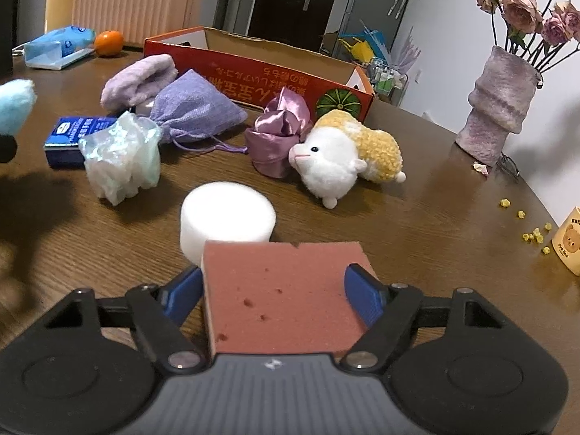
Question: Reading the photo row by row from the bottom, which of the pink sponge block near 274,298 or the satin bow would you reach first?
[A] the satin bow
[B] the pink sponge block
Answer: B

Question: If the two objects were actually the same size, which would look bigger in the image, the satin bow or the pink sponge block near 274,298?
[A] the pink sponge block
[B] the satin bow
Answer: A

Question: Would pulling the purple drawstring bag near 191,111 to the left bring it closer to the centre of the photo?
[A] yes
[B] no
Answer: B

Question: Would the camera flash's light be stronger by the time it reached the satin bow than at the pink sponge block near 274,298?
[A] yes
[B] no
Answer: B

